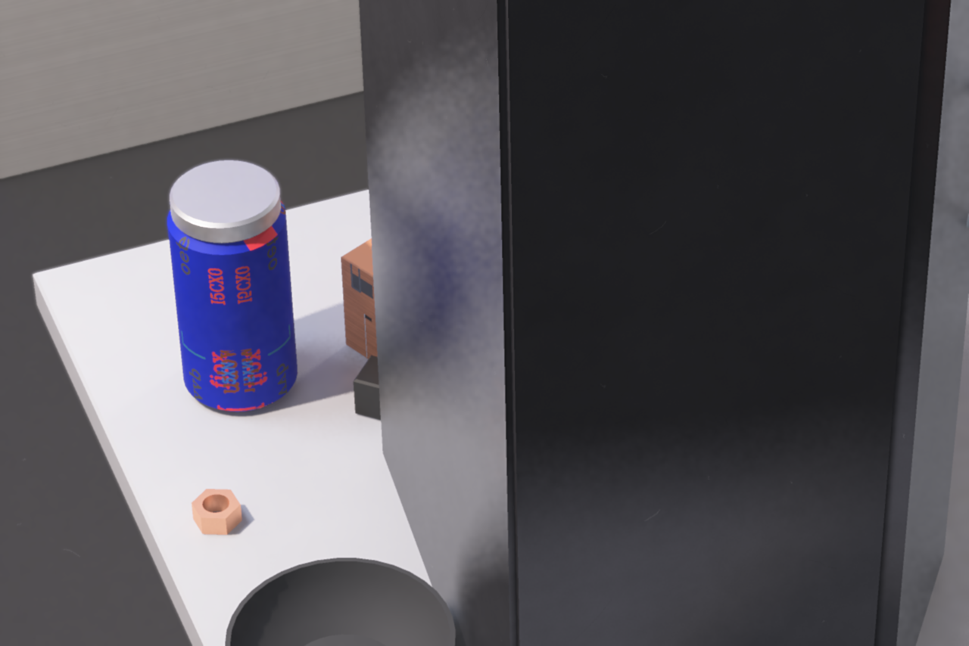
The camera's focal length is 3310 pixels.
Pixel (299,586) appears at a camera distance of 190 centimeters.
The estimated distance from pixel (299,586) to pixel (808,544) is 33 centimeters.
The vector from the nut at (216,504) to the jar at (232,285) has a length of 13 centimeters.
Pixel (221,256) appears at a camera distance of 197 centimeters.
